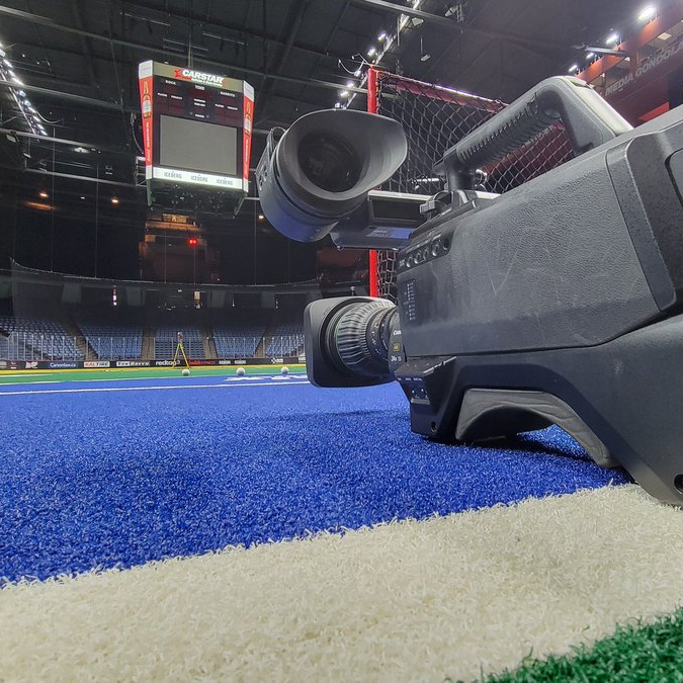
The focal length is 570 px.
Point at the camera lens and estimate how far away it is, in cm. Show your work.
Pixel: (362, 338)
Edge pixels: (354, 374), (371, 301)
Apparent span = sqrt((371 - 354)^2 + (374 - 301)^2) = 75 px
True span: about 8.2 cm
Distance from the camera = focal length * true span / apparent span = 570 * 8.2 / 75 = 62.3 cm
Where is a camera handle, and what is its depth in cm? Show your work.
Pixel: (534, 121)
Edge pixels: (437, 165), (607, 102)
Apparent span = sqrt((607 - 437)^2 + (165 - 102)^2) = 181 px
True span: about 14.5 cm
Distance from the camera = focal length * true span / apparent span = 570 * 14.5 / 181 = 45.7 cm
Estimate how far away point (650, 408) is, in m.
0.36
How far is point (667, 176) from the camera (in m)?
0.35
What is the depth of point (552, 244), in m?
0.40
